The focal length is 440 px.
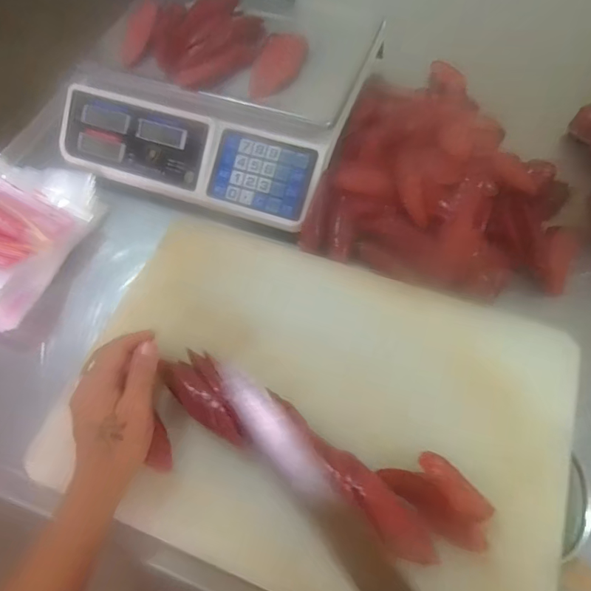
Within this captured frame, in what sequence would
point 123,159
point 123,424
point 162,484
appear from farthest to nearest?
point 123,159, point 162,484, point 123,424

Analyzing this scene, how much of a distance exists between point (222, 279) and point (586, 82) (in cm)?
123.4

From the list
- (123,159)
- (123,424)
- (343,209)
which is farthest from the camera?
(123,159)

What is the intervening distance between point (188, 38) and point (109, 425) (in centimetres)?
43.1

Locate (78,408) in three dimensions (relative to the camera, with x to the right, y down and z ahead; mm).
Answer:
(-172, 89, 346)

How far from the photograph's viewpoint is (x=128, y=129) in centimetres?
53.0

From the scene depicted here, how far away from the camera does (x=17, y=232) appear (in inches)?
18.79

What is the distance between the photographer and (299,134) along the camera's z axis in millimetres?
488

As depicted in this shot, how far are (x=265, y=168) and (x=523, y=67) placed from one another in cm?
113.2

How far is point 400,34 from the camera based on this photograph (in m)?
1.293

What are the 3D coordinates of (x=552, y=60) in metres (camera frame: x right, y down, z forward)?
(0.704, -0.642, 1.191)

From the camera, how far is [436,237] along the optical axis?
0.464 metres

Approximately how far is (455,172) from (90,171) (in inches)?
16.92

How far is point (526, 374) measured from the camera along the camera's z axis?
1.328 feet

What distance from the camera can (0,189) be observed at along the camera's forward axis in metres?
0.518

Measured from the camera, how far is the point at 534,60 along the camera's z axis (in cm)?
121.8

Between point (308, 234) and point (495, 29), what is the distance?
3.793ft

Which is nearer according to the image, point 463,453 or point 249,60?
point 463,453

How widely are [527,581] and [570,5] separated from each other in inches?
53.11

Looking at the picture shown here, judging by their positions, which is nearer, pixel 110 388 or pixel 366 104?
pixel 110 388

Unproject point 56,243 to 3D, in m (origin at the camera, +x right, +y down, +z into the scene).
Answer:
(-0.263, -0.057, 0.479)

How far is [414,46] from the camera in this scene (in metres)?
1.321

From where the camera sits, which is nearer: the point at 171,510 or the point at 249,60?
the point at 171,510
